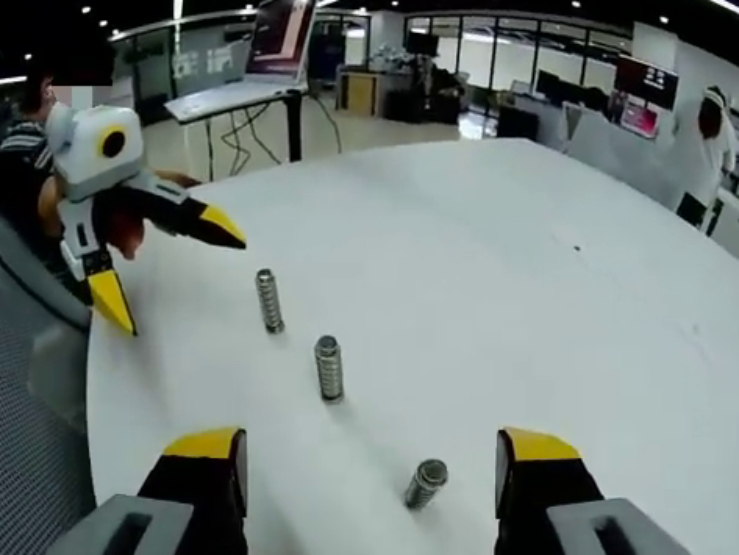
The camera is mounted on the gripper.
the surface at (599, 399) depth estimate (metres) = 0.21
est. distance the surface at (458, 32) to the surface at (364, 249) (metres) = 6.11
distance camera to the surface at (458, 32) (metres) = 4.46
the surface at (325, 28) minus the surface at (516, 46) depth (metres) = 0.73
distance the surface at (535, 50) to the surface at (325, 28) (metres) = 3.50
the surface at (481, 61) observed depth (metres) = 4.42
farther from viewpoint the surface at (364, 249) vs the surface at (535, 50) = surface at (535, 50)
